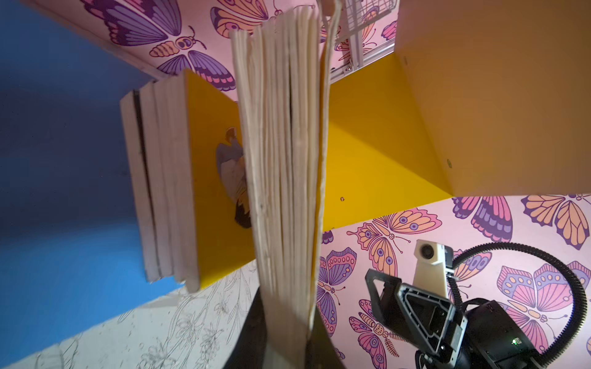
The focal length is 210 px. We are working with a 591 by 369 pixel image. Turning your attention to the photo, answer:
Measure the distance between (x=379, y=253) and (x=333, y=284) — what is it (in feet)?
0.61

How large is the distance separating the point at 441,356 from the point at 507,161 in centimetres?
24.4

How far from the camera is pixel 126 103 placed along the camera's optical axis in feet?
0.57

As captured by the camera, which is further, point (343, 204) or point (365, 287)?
point (365, 287)

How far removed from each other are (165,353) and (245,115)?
1.160ft

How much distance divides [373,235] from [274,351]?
66.1 centimetres

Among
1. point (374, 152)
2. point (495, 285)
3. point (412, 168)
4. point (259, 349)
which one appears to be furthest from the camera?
point (495, 285)

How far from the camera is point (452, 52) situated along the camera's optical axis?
160 millimetres

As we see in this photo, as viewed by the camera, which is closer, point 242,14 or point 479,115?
point 479,115

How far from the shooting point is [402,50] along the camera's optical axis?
258 millimetres

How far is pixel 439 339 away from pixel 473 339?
0.09 meters

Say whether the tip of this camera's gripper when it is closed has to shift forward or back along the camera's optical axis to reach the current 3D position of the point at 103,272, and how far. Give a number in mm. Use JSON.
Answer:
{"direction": "forward", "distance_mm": 41}

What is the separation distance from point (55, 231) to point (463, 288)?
0.82 m

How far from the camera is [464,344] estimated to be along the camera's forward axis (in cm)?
29.7

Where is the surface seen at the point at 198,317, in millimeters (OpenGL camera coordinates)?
(-139, -211, -341)

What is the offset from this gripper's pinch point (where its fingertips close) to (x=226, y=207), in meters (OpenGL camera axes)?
(-0.047, 0.030, -0.077)

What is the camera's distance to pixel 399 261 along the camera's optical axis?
24.95 inches

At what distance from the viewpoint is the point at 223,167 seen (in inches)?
6.88

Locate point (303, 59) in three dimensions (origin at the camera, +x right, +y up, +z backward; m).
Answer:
(0.006, 0.035, -0.064)

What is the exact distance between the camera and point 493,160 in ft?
0.50

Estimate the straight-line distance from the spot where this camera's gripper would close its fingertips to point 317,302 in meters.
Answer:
0.73

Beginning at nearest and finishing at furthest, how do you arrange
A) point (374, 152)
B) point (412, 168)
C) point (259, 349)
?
point (259, 349), point (412, 168), point (374, 152)

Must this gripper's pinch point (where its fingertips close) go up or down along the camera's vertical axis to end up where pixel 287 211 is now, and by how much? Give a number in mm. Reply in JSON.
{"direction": "up", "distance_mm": 41}

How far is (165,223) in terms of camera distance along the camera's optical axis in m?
0.15

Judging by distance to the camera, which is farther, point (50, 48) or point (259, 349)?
point (50, 48)

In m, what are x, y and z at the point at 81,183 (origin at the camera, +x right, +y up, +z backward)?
(-0.135, -0.002, -0.138)

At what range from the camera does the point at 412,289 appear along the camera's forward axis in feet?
0.89
